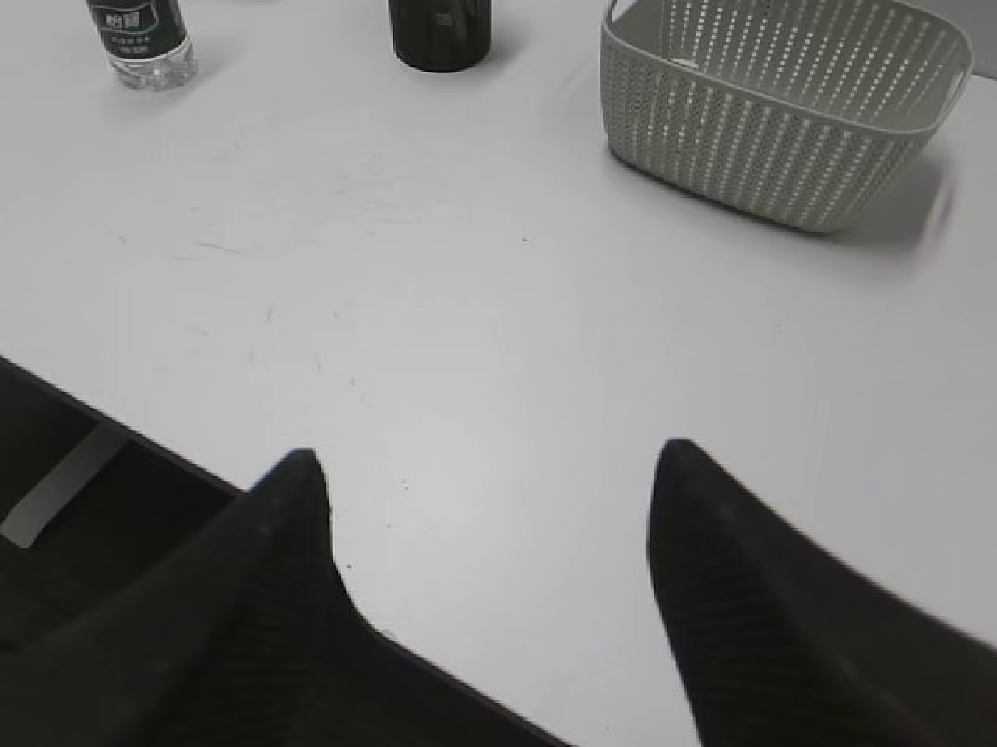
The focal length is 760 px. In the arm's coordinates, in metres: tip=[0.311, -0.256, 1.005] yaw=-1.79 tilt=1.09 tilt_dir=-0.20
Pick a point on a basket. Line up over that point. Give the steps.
Basket: at (779, 125)
Where the gripper would land: below the image
Offset right in the image ≈ 0.159 m
Offset up in the image ≈ 0.301 m
Image right, in the arm's axes = (cos(yaw), sin(yaw)) = (cos(-1.79), sin(-1.79)) = (-0.217, -0.976)
Image up, in the arm's axes = (-sin(yaw), cos(yaw)) = (0.976, -0.217)
Move = offset right * image right + offset up * image up = 0.159 * (-0.217, -0.976) + 0.301 * (0.976, -0.217) = (0.259, -0.221) m
Target = tip + move = (0.311, -0.256) + (0.259, -0.221) = (0.570, -0.477) m
Distance to move = sqrt(0.259^2 + (-0.221)^2) = 0.340 m
Lined up before moving (within 0.02 m)? 0.340 >= 0.02, so no
